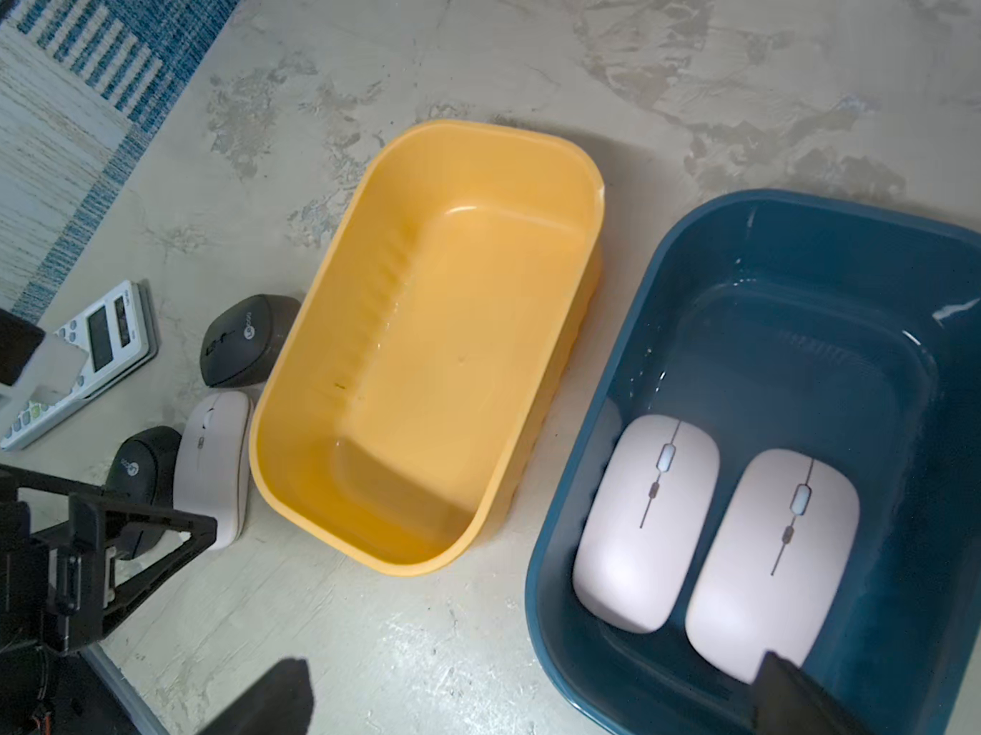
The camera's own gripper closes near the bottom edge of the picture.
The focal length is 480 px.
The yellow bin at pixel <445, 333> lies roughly 11.0 in from the fingertips.
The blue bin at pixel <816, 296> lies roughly 10.8 in from the fingertips.
